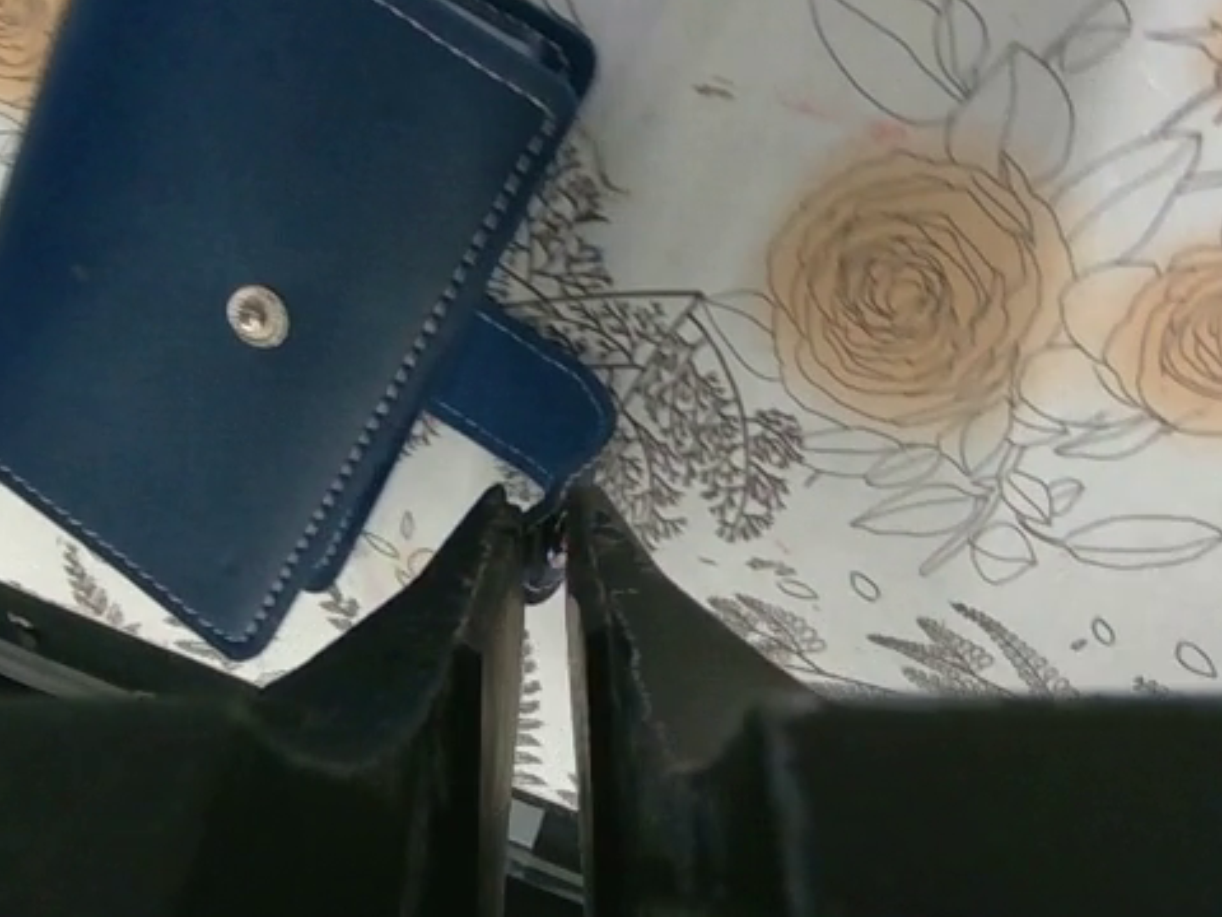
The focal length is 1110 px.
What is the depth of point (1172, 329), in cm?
14.6
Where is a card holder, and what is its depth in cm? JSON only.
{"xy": [311, 95], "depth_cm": 14.6}
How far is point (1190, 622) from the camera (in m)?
0.16
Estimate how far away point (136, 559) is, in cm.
17.6
